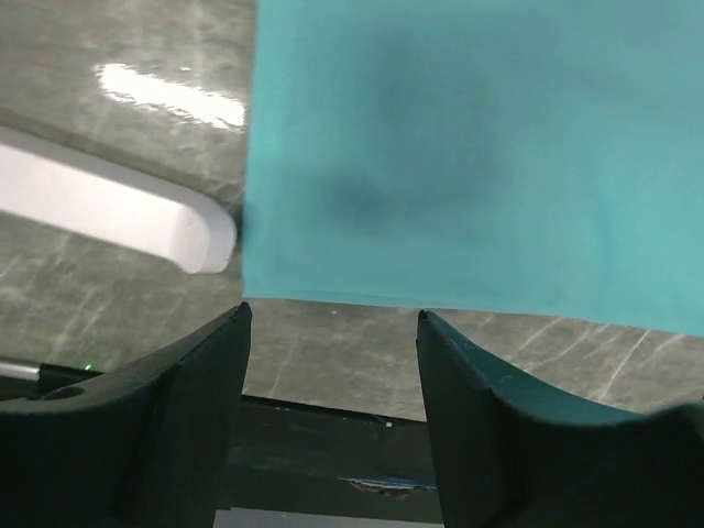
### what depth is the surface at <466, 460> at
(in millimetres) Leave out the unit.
88

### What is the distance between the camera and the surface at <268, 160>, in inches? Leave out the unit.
7.8

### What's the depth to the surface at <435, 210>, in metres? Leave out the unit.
0.218

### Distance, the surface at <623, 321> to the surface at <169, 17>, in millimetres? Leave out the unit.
295

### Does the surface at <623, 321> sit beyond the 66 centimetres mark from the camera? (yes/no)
no

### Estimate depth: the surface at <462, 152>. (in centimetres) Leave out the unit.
20.2

